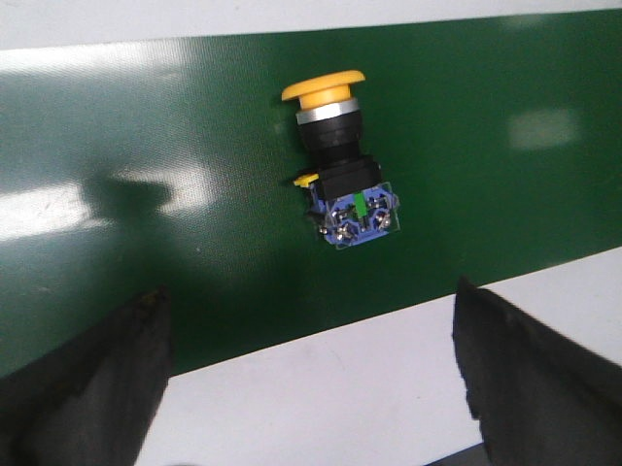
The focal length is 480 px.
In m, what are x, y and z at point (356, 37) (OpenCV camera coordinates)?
(0.022, -0.085, 0.235)

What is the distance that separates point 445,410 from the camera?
0.34 metres

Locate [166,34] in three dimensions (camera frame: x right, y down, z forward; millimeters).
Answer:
(-73, -89, 241)

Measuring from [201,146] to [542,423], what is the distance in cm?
17.9

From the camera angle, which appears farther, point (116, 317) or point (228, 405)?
point (228, 405)

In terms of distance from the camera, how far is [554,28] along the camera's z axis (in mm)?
265

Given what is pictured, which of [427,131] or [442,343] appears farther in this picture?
[442,343]

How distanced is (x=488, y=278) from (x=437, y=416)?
0.428 ft

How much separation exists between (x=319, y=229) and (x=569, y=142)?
0.15 meters

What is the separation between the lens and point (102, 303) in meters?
0.21

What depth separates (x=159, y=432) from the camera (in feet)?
0.91

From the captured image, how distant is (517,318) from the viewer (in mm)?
89

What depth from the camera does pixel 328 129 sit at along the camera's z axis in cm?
20.7

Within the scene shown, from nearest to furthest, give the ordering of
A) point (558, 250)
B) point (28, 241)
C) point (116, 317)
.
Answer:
point (116, 317) < point (28, 241) < point (558, 250)

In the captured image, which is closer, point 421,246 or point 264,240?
point 264,240

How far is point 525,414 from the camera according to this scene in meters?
0.08

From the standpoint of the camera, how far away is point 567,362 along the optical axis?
0.07m

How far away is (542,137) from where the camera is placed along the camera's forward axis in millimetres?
267

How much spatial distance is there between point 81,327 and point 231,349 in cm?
6.7

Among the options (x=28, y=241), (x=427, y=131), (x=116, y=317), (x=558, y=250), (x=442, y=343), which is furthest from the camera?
(x=442, y=343)

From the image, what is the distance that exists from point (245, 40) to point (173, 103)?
0.04 m

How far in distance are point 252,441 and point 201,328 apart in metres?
0.11

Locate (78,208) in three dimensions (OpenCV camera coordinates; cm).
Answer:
(-10.0, -0.1, 20.5)
